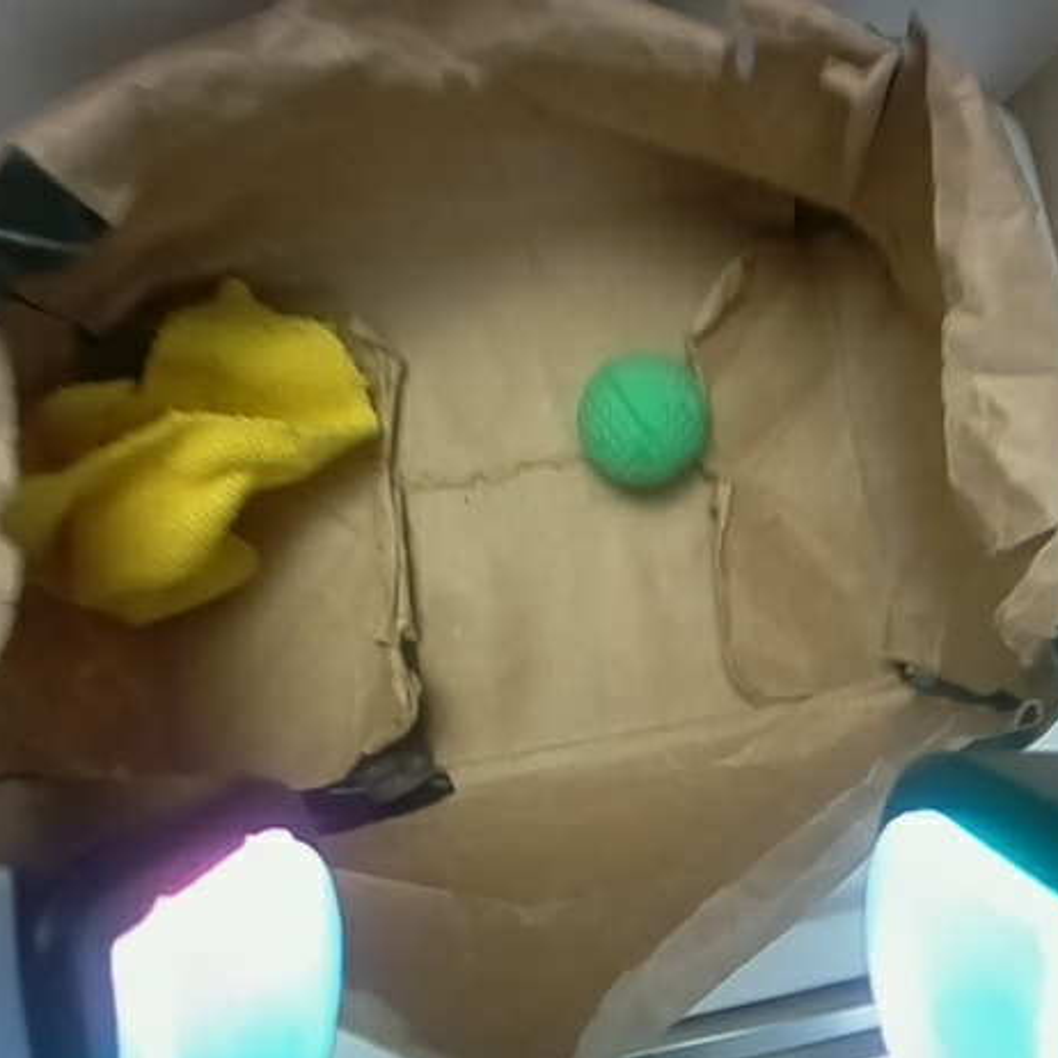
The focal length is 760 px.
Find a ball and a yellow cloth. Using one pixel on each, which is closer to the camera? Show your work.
Ball: at (640, 422), depth ≈ 24.3 cm
Yellow cloth: at (166, 470), depth ≈ 20.3 cm
Depths: 20.3 < 24.3
Closer: yellow cloth
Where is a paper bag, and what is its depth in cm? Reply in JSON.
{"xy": [978, 321], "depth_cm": 15.8}
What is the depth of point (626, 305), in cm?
26.8
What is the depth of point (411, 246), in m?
0.259
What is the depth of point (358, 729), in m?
0.253
